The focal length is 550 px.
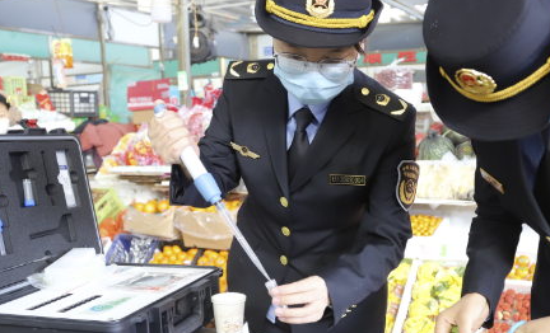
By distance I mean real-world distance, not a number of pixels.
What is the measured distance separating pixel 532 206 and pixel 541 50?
1.25 feet

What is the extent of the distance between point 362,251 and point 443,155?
2097 millimetres

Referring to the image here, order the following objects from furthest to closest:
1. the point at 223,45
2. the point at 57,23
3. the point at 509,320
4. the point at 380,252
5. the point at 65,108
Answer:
1. the point at 223,45
2. the point at 57,23
3. the point at 65,108
4. the point at 509,320
5. the point at 380,252

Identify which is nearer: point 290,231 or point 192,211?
point 290,231

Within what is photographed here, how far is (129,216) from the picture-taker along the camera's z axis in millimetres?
3915

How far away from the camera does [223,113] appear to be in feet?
5.58

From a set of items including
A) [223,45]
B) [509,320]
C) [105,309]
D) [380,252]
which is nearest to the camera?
[105,309]

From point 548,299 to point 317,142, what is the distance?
28.1 inches

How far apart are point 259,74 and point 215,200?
53cm

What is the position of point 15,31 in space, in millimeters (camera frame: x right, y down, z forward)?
(-4255, -2227, 9835)

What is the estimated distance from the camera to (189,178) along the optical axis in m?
1.50

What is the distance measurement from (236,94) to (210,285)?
0.58m

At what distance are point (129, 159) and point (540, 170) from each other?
357 cm

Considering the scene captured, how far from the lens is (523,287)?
274cm

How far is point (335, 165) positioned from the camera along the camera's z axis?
1520 mm

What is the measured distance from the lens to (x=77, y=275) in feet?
4.74

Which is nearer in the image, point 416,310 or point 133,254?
point 416,310

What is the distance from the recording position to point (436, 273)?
2.97 metres

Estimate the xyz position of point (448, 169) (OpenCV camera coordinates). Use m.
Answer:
(1.02, 0.02, 3.14)

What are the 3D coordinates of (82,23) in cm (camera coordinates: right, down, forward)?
(-351, -262, 1079)

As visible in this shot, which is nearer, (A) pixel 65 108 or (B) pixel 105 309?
(B) pixel 105 309

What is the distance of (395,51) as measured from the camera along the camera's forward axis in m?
9.82

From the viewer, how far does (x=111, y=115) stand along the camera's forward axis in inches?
368
